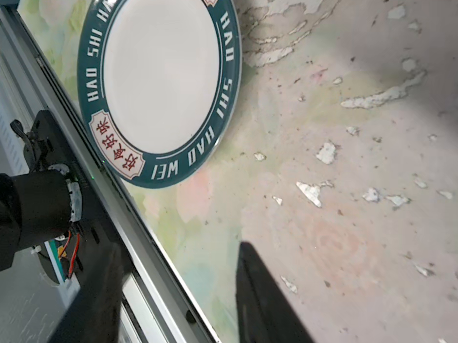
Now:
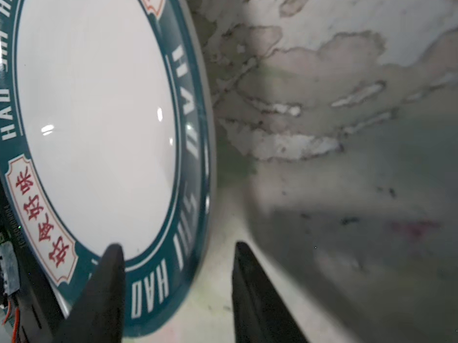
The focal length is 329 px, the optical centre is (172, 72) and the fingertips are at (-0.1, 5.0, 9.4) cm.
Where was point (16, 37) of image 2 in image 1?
[108, 34]
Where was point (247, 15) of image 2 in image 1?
[253, 3]
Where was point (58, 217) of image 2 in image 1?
[129, 143]
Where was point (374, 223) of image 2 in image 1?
[306, 77]
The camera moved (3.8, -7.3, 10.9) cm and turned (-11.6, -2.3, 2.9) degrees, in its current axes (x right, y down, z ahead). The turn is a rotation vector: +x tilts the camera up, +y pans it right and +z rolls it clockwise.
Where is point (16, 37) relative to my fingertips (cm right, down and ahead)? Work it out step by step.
Match in image 1: (108, 34)
Lens distortion: small
Corrected for the turn = (108, 34) rotated by (11.6, 2.3, -2.9) degrees = (115, -32)
Parallax in x = 115 - 16 = 99 px
Pixels from centre = 115 - 172 = -57 px
Depth = (focal length * move right - pixels from centre * move ahead) / parallax = (329 * 3.8 - (-57) * 10.9) / 99 = (1250.2 - (-621.3)) / 99 = 1871.5 / 99 = 18.9 cm
Right of the camera = (x - centre x) * depth / focal length = (16 - 172) * 18.9 / 329 = -9.0 cm
Down from the camera = (y - centre y) * depth / focal length = (37 - 72) * 18.9 / 329 = -2.0 cm
From the fingertips = (right, down, depth) - fingertips = (-9.0, -2.0, 18.9) - (-0.1, 5.0, 9.4) = (-8.9, -7.0, 9.5) cm
Between the fingers? no
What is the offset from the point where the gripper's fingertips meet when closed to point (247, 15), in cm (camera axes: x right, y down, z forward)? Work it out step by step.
Match in image 1: (253, 3)
Lens distortion: small, but non-square pixels can throw off triangulation
Depth: about 9.2 cm
Right of the camera = (x - centre x) * depth / focal length = (247 - 172) * 9.2 / 329 = 2.1 cm
Down from the camera = (y - centre y) * depth / focal length = (15 - 72) * 9.2 / 329 = -1.6 cm
From the fingertips = (right, down, depth) - fingertips = (2.1, -1.6, 9.2) - (-0.1, 5.0, 9.4) = (2.2, -6.6, -0.2) cm
Between the fingers? no
